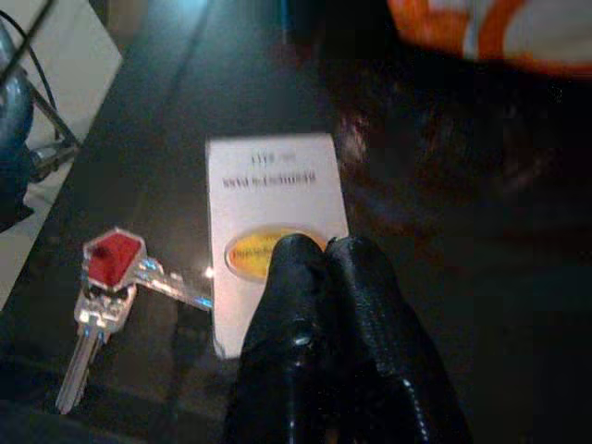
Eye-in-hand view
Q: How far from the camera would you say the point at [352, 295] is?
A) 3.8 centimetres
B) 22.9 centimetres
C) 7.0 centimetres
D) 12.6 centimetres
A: C) 7.0 centimetres
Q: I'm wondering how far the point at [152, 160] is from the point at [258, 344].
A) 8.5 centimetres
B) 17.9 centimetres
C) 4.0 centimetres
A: B) 17.9 centimetres
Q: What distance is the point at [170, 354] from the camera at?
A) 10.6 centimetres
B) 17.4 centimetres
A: B) 17.4 centimetres
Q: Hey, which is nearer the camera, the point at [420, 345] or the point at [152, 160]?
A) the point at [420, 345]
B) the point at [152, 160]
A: A) the point at [420, 345]
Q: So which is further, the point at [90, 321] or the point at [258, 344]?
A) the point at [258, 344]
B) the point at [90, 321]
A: B) the point at [90, 321]
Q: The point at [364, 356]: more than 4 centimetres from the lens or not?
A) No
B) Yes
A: B) Yes
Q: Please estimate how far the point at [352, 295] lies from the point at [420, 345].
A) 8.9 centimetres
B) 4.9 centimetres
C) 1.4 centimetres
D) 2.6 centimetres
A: C) 1.4 centimetres
